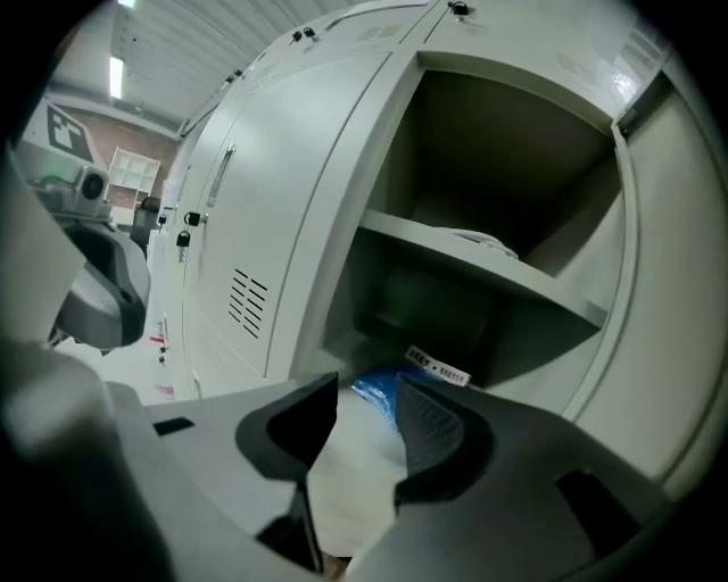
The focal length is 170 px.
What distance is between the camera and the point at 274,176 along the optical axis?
0.147m

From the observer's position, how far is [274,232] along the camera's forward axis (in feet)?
0.481

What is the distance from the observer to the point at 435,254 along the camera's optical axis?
0.599 ft

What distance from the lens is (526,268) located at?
0.417 ft

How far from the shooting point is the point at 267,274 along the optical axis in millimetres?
151

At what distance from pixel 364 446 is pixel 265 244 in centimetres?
22.0

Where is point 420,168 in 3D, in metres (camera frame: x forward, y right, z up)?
(0.366, 0.132, 0.302)

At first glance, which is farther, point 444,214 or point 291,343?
point 444,214

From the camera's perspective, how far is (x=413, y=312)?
1.656 ft

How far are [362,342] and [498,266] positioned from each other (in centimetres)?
27.6

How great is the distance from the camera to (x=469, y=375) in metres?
0.270

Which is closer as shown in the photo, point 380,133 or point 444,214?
point 380,133

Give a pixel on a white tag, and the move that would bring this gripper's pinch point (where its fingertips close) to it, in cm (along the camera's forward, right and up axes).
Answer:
(438, 365), offset (18.9, 14.1, -8.8)

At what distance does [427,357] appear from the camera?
0.312 metres

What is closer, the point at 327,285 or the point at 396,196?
the point at 327,285

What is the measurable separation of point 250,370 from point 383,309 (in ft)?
1.345

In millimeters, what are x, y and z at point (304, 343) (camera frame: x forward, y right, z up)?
(150, -58, -49)

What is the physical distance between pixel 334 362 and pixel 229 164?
34.8 centimetres
